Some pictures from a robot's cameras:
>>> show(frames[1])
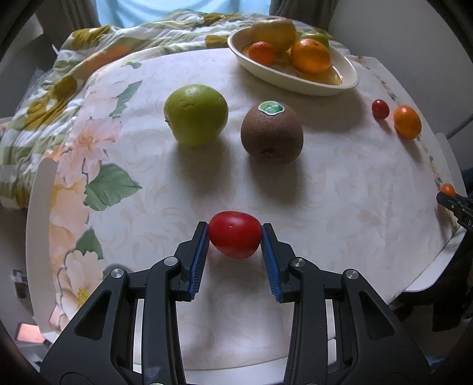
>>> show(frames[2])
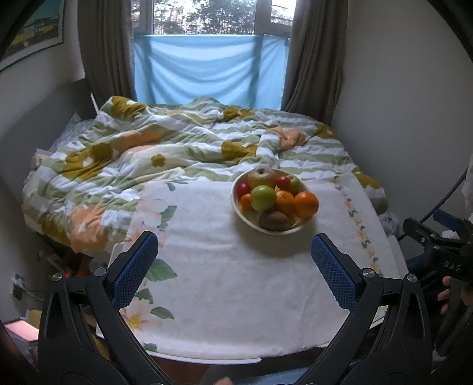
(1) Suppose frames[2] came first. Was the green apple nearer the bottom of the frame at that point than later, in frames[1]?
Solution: Yes
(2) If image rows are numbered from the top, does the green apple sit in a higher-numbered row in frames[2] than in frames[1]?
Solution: Yes
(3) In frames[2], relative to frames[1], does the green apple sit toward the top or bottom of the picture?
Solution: Bottom
